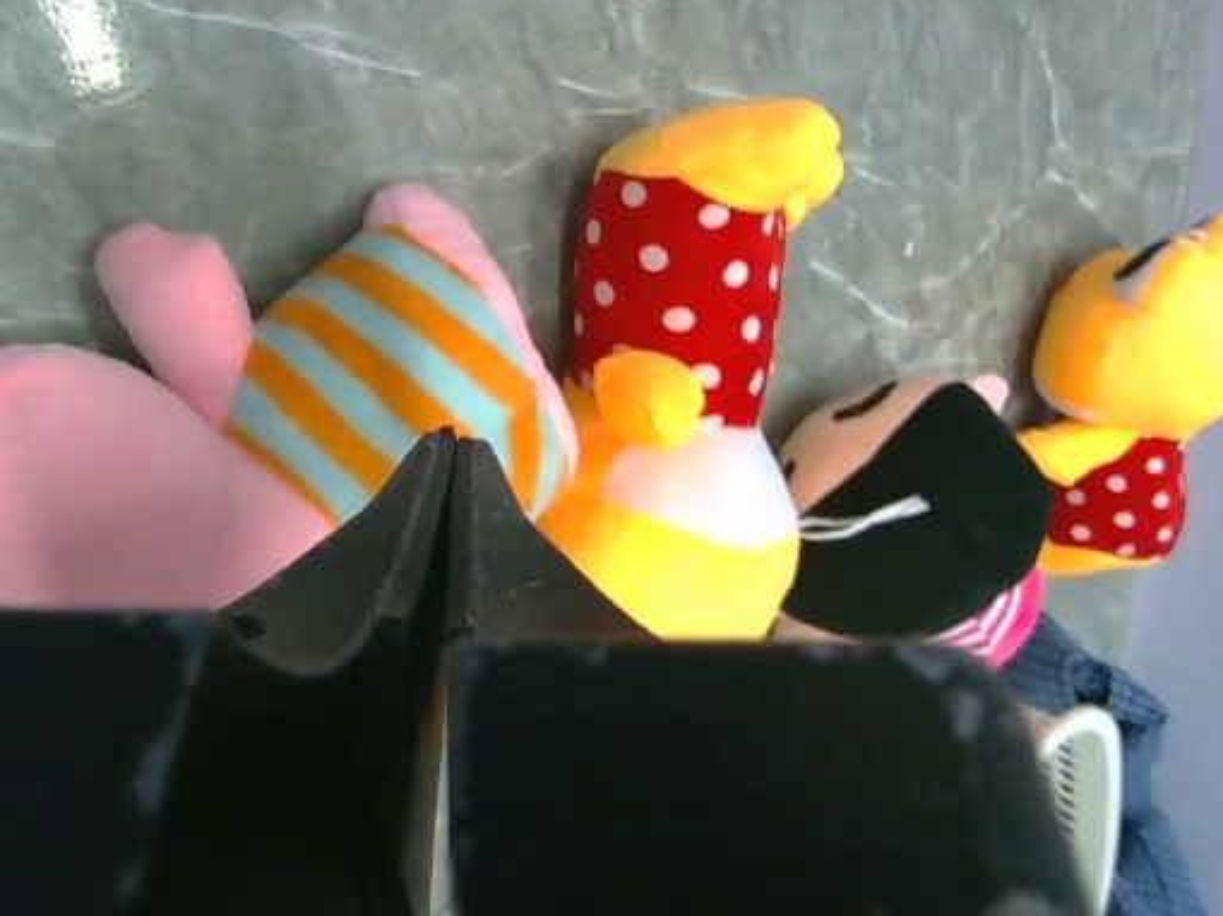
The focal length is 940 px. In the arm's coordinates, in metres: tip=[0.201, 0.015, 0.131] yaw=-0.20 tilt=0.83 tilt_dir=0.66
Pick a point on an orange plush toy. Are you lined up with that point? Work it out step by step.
Orange plush toy: pixel (1152, 332)
Going straight down, the gripper lands at: (240, 322)
Offset right in the picture ≈ 0.419 m
Offset up in the picture ≈ -0.059 m
Picture right, in the arm's axes = (cos(yaw), sin(yaw)) = (cos(-0.20), sin(-0.20)) = (0.980, -0.199)
Picture up, in the arm's axes = (-sin(yaw), cos(yaw)) = (0.199, 0.980)
Move = offset right × picture right + offset up × picture up = 0.419 × (0.980, -0.199) + (-0.059) × (0.199, 0.980) = (0.399, -0.141) m
New position = tip + move = (0.201, 0.015) + (0.399, -0.141) = (0.600, -0.126) m
Distance to move = √(0.399² + (-0.141)²) = 0.423 m
Lined up (within 0.02 m)? 0.423 ≥ 0.02, so no
